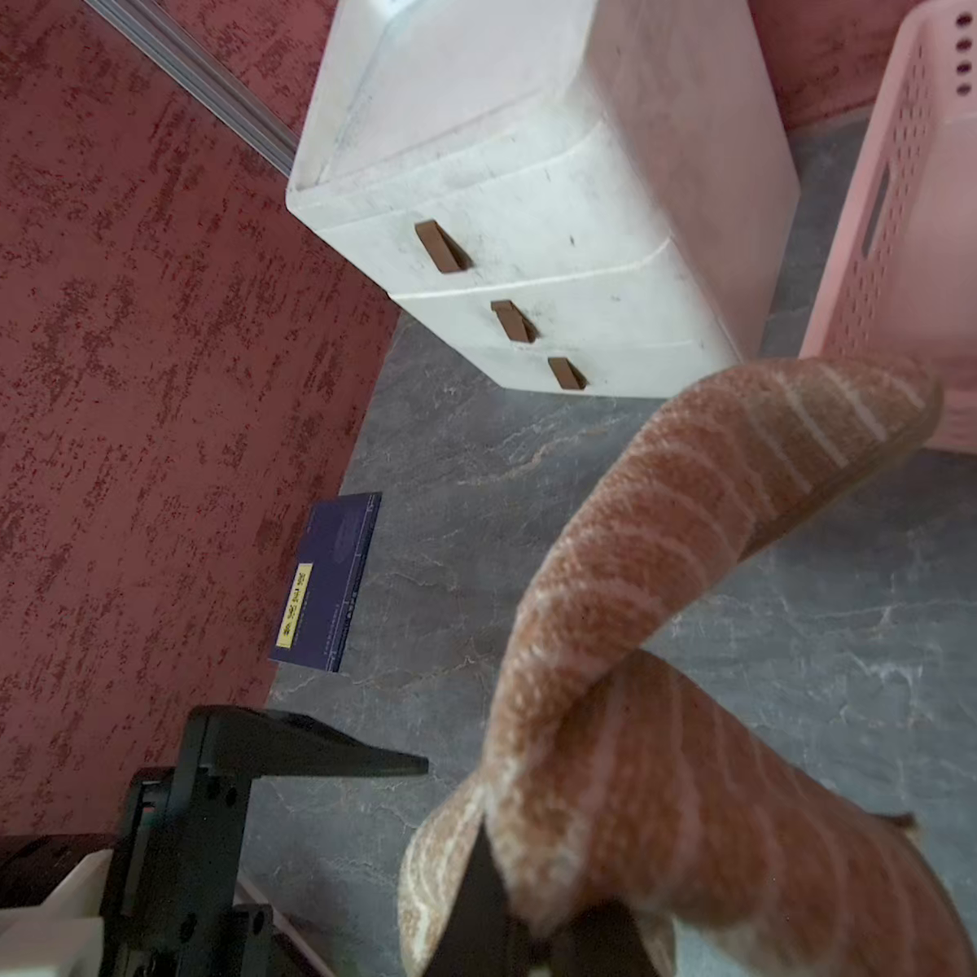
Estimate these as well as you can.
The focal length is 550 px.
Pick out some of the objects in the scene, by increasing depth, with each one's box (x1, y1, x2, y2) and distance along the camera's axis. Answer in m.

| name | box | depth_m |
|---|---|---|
| white drawer cabinet | [287, 0, 798, 396] | 0.279 |
| dark blue book | [269, 493, 382, 672] | 0.613 |

